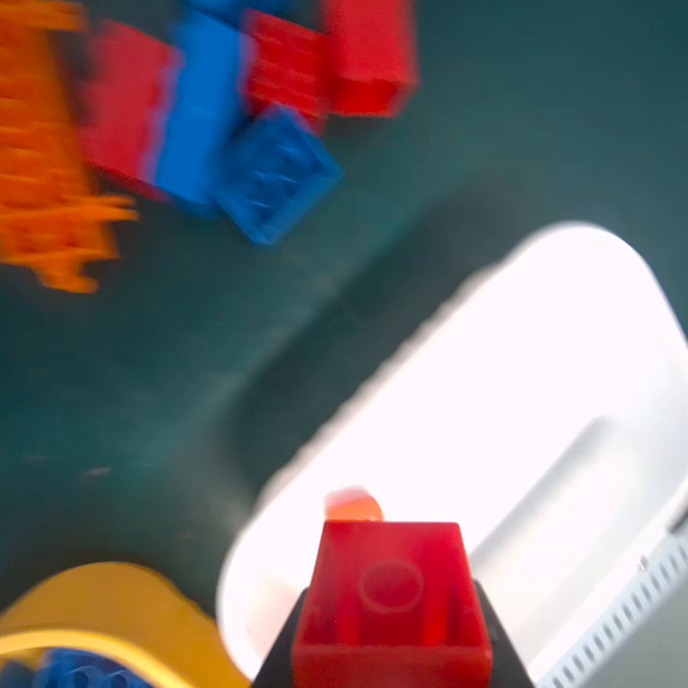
[request] How wide is the blue brick at 280,165 where the fingers would close on it? Reply in plain English.
[reply] Somewhere near 0.049 m.
